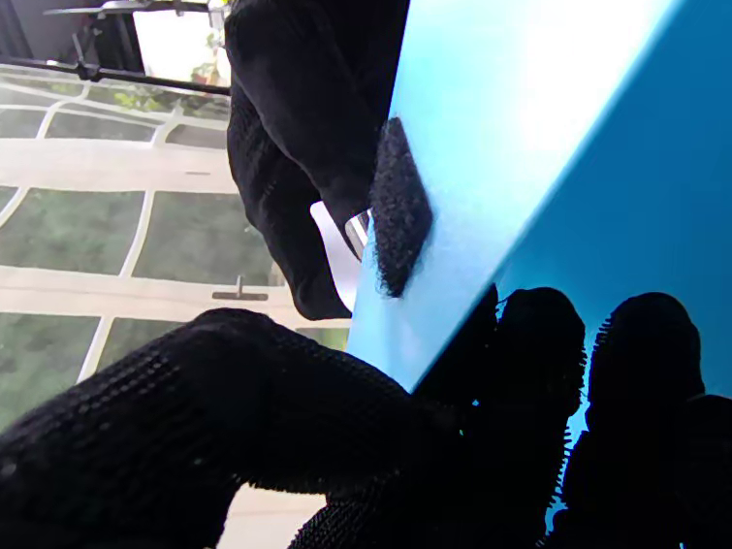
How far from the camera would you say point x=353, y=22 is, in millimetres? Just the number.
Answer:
163
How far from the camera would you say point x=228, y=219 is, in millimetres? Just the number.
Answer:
851
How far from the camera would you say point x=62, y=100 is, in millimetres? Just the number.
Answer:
1008
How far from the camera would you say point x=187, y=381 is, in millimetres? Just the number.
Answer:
66
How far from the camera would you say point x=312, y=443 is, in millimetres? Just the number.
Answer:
74
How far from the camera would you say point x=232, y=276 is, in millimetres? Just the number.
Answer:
751
